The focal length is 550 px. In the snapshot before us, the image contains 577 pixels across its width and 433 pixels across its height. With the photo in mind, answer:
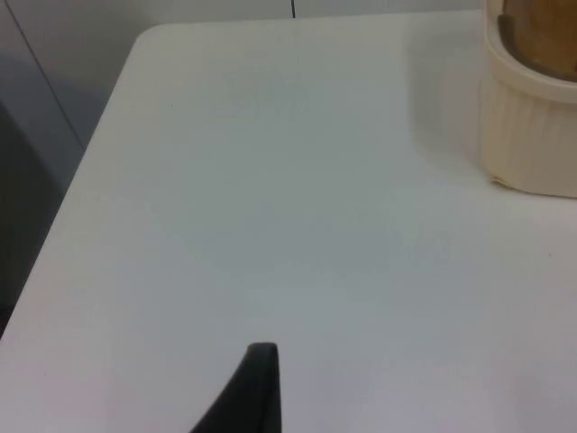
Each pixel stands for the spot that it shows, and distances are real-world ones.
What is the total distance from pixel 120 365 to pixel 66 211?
195 millimetres

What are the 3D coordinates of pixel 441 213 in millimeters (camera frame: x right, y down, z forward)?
(138, -12, 514)

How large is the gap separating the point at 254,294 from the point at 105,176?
0.758ft

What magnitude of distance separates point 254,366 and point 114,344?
0.380 metres

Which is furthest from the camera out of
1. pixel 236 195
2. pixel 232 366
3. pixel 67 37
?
pixel 67 37

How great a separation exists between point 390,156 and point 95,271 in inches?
12.16

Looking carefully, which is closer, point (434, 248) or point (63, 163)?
point (434, 248)

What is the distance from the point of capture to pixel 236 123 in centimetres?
62.8

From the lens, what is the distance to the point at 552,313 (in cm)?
43.7

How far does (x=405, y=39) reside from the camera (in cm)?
70.9

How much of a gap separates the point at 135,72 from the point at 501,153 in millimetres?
463

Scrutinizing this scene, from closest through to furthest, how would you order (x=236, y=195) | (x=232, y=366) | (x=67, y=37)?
(x=232, y=366) < (x=236, y=195) < (x=67, y=37)

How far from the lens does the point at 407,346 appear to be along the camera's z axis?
16.85 inches

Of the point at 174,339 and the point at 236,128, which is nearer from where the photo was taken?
the point at 174,339

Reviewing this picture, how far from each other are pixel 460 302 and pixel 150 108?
16.59 inches

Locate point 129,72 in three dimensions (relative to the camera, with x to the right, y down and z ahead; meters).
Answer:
(-0.209, -0.198, 0.716)

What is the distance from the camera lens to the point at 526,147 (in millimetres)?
477

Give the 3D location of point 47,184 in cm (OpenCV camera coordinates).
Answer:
(-47.0, -8.1, 107.1)

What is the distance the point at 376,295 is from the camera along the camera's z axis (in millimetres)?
461

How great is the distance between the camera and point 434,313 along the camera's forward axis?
1.460 ft

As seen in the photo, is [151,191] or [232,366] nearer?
[232,366]

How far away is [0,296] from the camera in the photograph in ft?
4.631

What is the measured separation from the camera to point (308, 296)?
466 millimetres
